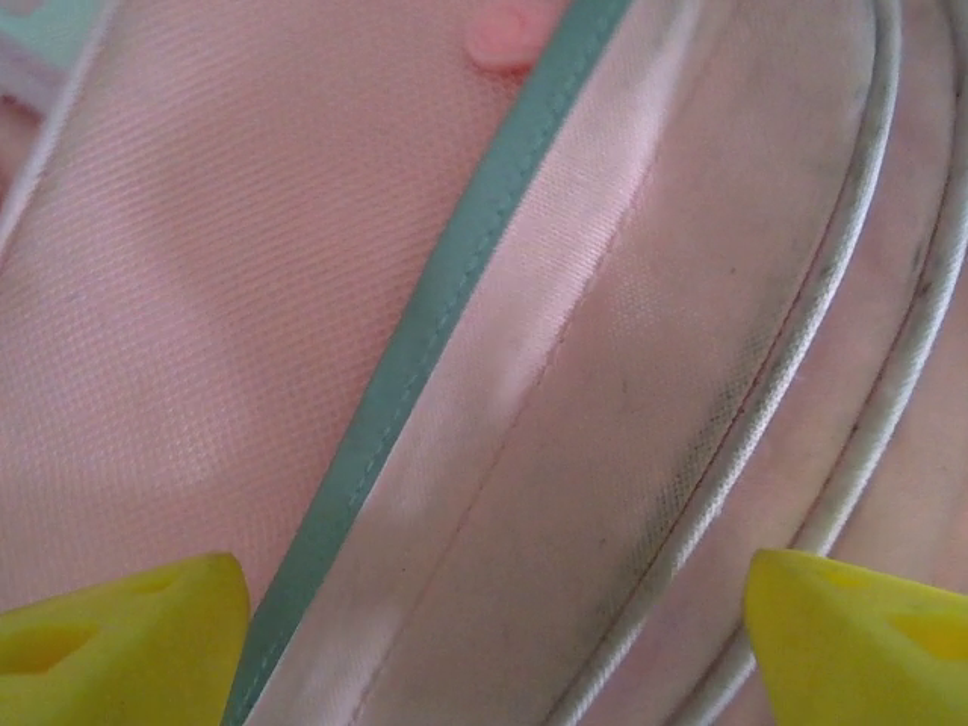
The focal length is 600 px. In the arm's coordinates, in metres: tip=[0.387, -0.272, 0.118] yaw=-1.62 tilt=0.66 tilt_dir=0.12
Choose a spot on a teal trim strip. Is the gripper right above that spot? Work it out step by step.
Teal trim strip: pixel (439, 301)
Going straight down, the gripper lands at: (507, 567)
Offset right in the image ≈ -0.010 m
Offset up in the image ≈ 0.048 m
Image right, in the arm's axes = (cos(yaw), sin(yaw)) = (cos(-1.62), sin(-1.62)) = (-0.049, -0.999)
Image up, in the arm's axes = (-sin(yaw), cos(yaw)) = (0.999, -0.049)
Move = offset right × image right + offset up × image up = -0.010 × (-0.049, -0.999) + 0.048 × (0.999, -0.049) = (0.048, 0.008) m
Goal = tip + move = (0.387, -0.272) + (0.048, 0.008) = (0.435, -0.264) m
Distance to move = √(0.048² + 0.008²) = 0.049 m
Lined up (within 0.02 m)? 0.049 ≥ 0.02, so no
